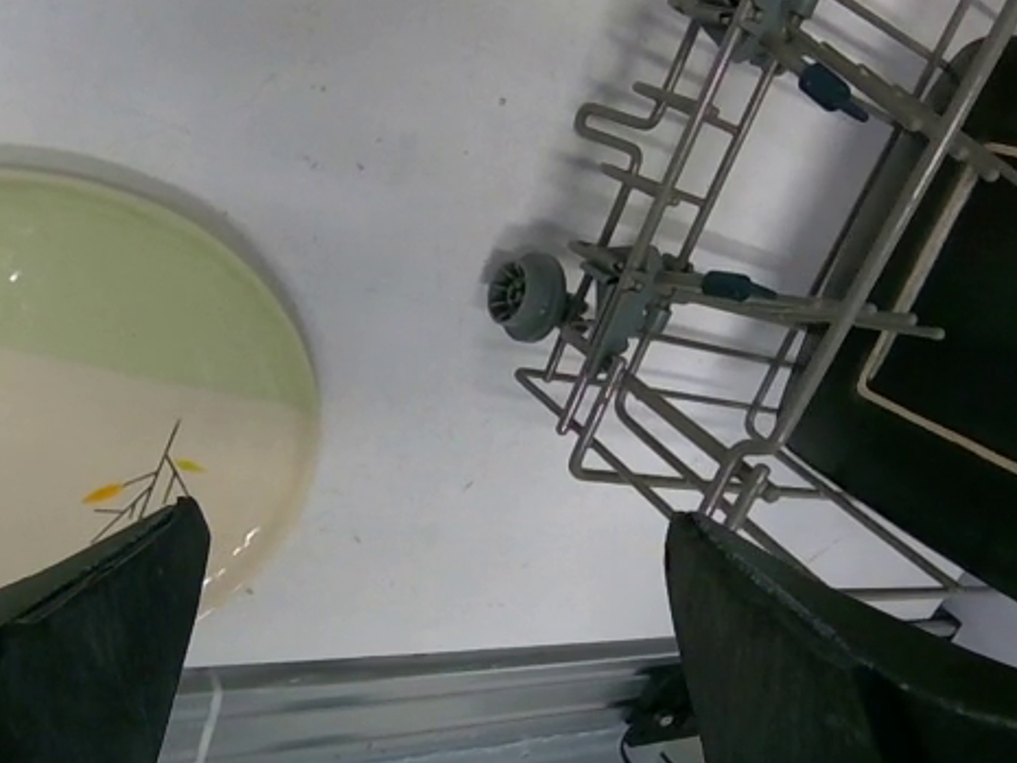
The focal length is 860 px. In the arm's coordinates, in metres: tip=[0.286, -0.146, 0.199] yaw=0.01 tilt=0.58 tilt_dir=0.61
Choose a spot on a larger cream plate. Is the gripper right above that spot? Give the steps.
Larger cream plate: at (20, 357)
Where the gripper would land: (193, 211)
Error right in the image ≈ -0.064 m
Error up in the image ≈ -0.038 m
Image right, in the arm's axes = (cos(yaw), sin(yaw)) = (cos(0.01), sin(0.01)) = (1.000, 0.010)
Image up, in the arm's axes = (-sin(yaw), cos(yaw)) = (-0.010, 1.000)
Move = error right × image right + error up × image up = -0.064 × (1.000, 0.010) + (-0.038) × (-0.010, 1.000) = (-0.064, -0.039) m
Goal = tip + move = (0.286, -0.146) + (-0.064, -0.039) = (0.222, -0.185) m
Length of the move = √((-0.064)² + (-0.039)²) = 0.075 m
Lined up (within 0.02 m)? 0.075 ≥ 0.02, so no
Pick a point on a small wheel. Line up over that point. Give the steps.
Small wheel: at (530, 285)
Where the gripper would land: (193, 211)
Error right in the image ≈ 0.113 m
Error up in the image ≈ -0.035 m
Image right, in the arm's axes = (cos(yaw), sin(yaw)) = (cos(0.01), sin(0.01)) = (1.000, 0.010)
Image up, in the arm's axes = (-sin(yaw), cos(yaw)) = (-0.010, 1.000)
Move = error right × image right + error up × image up = 0.113 × (1.000, 0.010) + (-0.035) × (-0.010, 1.000) = (0.113, -0.034) m
Goal = tip + move = (0.286, -0.146) + (0.113, -0.034) = (0.399, -0.180) m
Length of the move = √(0.113² + (-0.034)²) = 0.118 m
Lined up before the move (within 0.02 m)? 0.118 ≥ 0.02, so no
